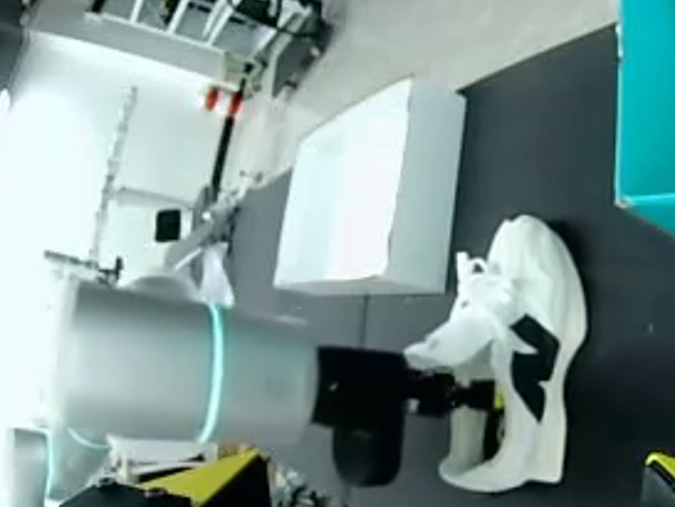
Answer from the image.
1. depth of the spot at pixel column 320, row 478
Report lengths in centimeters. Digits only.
91
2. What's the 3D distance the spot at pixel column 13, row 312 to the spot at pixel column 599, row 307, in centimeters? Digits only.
485
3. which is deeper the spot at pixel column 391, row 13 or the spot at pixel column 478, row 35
spot at pixel column 391, row 13
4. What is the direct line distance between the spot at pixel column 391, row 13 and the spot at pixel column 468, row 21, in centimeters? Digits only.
82
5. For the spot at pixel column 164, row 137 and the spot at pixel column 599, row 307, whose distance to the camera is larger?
spot at pixel column 164, row 137
